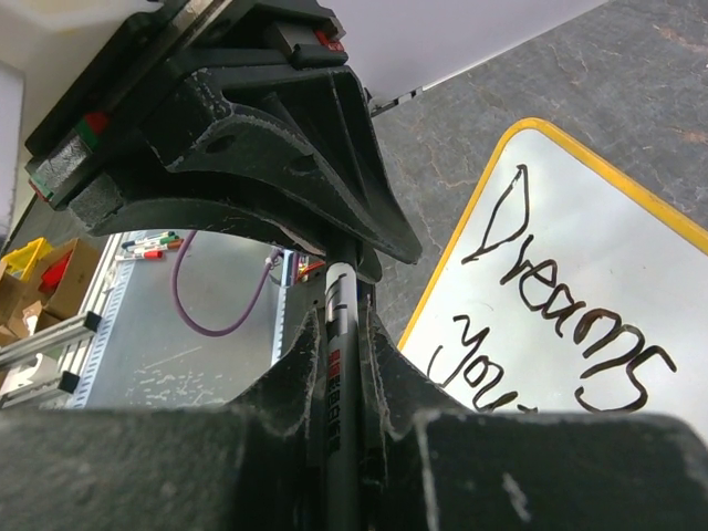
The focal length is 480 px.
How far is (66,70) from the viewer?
0.100 m

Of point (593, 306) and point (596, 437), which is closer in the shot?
point (596, 437)

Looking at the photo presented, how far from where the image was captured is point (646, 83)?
496mm

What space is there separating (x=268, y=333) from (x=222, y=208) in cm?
44.2

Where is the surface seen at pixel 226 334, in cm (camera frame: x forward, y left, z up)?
(61.3, 16.4, -8.9)

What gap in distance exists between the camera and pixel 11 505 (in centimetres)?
3.0

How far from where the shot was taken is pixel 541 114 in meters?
0.548

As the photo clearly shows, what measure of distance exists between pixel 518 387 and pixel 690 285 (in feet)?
0.352

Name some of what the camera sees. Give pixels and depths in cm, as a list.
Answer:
- whiteboard (705,332): 17.9 cm

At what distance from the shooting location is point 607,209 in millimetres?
218

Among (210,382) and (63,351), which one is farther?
(63,351)

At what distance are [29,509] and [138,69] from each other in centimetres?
10.1

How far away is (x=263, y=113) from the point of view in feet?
0.381

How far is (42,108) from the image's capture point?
4.19 inches

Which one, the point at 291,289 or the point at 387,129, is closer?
the point at 291,289

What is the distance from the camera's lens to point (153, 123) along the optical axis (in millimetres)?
107

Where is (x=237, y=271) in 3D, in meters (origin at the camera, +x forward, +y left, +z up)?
(0.680, 0.166, -0.009)

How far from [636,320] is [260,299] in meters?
0.482
